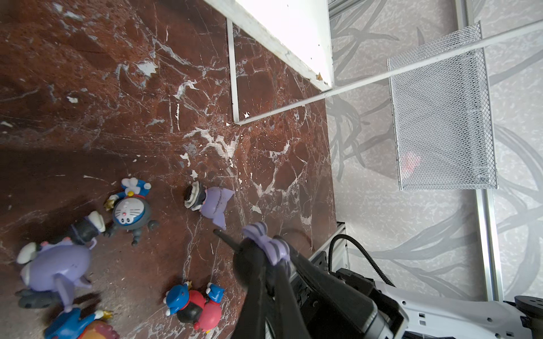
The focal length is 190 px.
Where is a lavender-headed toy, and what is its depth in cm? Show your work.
Location: (208, 200)
Edges: (184, 198), (224, 209)
Apparent size = sqrt((224 - 184)^2 + (209 - 198)^2) = 41 px
Actual size ≈ 4.8 cm
Depth = focal length * actual size / apparent size = 190 * 4.8 / 41 = 22.2 cm
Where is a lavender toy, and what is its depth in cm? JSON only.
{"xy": [53, 272], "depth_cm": 12.8}
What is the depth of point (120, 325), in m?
0.179
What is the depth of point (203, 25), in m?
0.280
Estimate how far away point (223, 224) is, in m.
0.251
